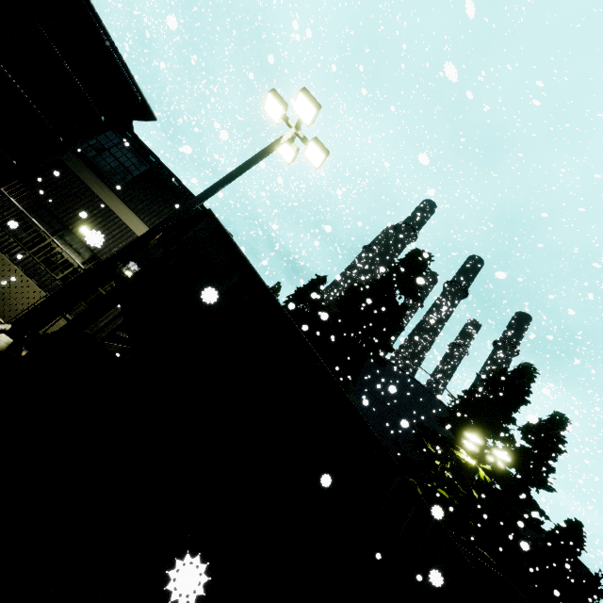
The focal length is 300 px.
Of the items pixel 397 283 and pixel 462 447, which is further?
pixel 397 283

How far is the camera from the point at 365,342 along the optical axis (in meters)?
20.9

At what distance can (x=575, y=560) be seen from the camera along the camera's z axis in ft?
74.5

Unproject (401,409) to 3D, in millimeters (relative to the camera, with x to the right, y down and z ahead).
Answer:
(7483, 8045, 22484)

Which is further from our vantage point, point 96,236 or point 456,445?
point 456,445

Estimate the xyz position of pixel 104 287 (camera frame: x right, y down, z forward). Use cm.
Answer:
(-707, -49, 1080)

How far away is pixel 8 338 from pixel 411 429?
23.2 metres

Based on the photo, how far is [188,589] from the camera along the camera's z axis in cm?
144

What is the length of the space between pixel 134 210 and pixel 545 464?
2723 cm

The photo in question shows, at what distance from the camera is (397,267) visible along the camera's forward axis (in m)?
21.3

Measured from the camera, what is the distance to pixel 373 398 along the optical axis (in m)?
22.8

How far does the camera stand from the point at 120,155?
11.8 m

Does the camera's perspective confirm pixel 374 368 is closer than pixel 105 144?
No

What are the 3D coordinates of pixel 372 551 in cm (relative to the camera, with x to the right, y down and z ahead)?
(143, 503, 607)

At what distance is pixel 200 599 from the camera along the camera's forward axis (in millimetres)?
4105

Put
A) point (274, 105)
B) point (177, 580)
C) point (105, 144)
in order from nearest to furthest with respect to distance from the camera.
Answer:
point (177, 580)
point (274, 105)
point (105, 144)

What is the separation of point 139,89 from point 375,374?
77.8 ft

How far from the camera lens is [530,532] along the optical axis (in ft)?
91.4

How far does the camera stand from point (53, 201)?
34.9 ft

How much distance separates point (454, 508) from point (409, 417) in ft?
27.0

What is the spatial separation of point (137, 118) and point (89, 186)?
10.6 metres

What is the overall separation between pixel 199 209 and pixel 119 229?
3.02 m

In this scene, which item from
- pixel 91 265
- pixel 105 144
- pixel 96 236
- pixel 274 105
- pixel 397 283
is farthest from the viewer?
pixel 397 283
